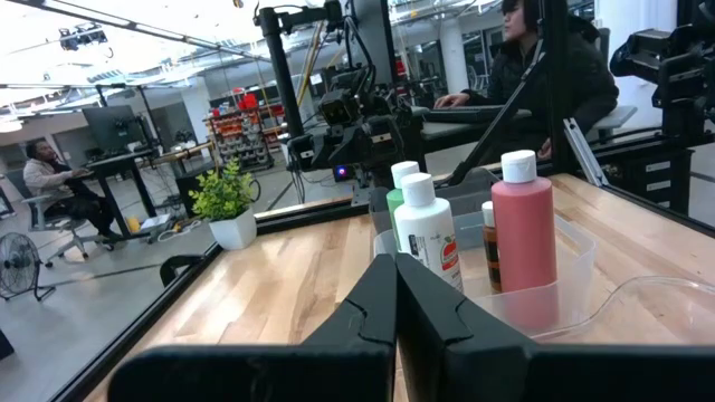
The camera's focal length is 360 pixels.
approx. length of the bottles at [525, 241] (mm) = 125
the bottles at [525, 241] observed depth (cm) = 31.4
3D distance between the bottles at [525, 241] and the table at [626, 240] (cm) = 24.2
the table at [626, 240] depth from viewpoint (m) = 0.457
